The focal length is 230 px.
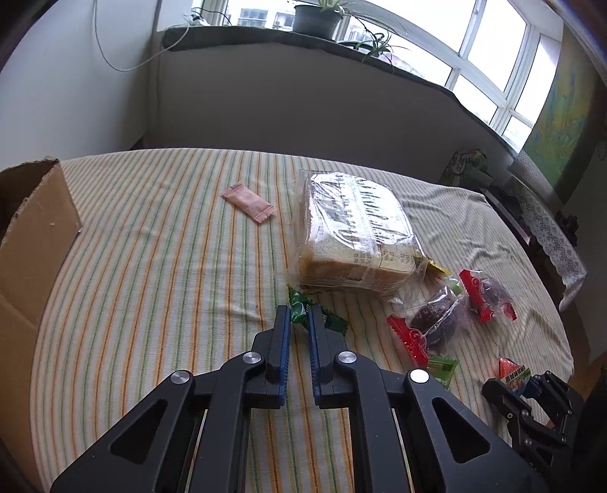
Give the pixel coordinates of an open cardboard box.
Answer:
[34, 243]

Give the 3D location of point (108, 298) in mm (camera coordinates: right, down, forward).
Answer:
(-118, 28, 107)

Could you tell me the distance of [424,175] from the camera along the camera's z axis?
31.95 inches

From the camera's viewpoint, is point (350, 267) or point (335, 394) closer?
point (335, 394)

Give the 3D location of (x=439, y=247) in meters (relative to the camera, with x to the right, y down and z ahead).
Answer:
(0.153, -0.005, 0.222)

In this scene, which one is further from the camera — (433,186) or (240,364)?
(433,186)

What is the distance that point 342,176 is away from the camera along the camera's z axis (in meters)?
0.194

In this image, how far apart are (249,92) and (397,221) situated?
0.576 meters

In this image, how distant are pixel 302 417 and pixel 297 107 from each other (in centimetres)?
67.8

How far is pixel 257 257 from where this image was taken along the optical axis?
6.20 inches

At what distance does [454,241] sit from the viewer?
0.788 feet

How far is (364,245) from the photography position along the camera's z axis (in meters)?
0.136

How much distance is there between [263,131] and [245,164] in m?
0.461

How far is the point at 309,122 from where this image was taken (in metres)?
0.605

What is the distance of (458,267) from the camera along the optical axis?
20.9 cm

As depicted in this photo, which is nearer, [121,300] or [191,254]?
[121,300]

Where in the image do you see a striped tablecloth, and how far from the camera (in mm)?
[159,266], 133 mm

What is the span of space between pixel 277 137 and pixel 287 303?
24.22 inches

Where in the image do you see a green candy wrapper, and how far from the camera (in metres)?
(300, 309), 0.131 metres

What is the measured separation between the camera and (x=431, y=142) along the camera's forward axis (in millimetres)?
693

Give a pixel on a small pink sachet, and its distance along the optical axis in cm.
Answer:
(249, 201), 18.7 cm
